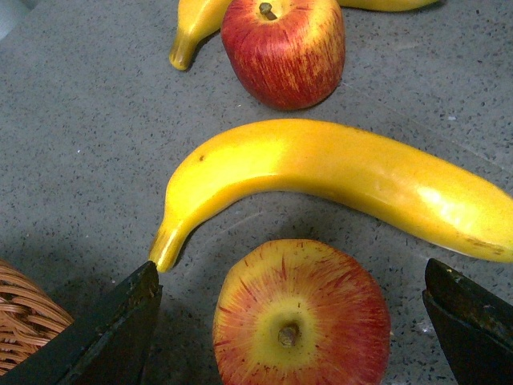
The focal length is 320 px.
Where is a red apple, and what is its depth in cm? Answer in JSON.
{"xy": [300, 321], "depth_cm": 10.4}
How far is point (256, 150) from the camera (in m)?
0.17
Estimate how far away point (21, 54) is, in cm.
32.2
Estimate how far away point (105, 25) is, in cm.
30.3
